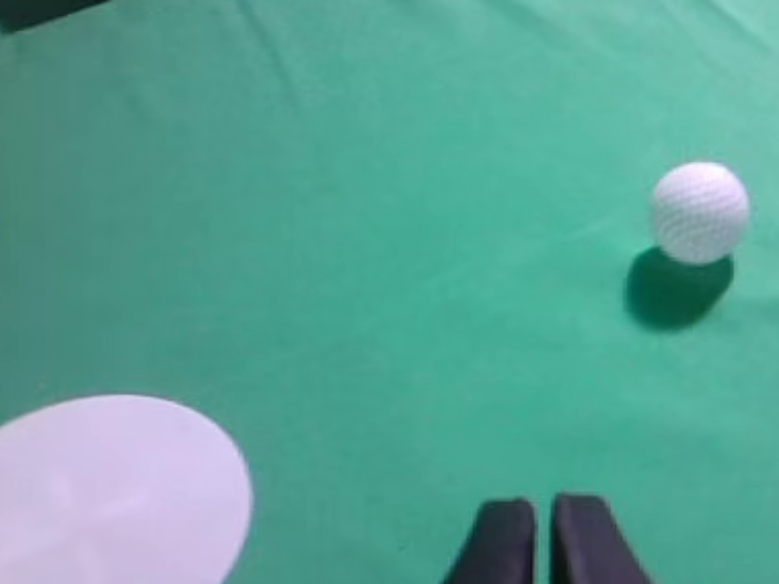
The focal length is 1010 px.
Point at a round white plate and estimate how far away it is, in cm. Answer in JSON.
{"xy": [87, 527], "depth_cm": 35.2}
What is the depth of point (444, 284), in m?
0.423
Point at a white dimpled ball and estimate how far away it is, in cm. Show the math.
Position in the image: (699, 200)
Edges: (700, 163), (700, 264)
Span in the image = 264 - 163 = 101 px
True span ≈ 3.9 cm
Depth = focal length × true span / span in the image = 1010 × 3.9 / 101 = 39.0 cm
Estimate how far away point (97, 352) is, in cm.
42.4
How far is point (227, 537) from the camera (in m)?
0.347
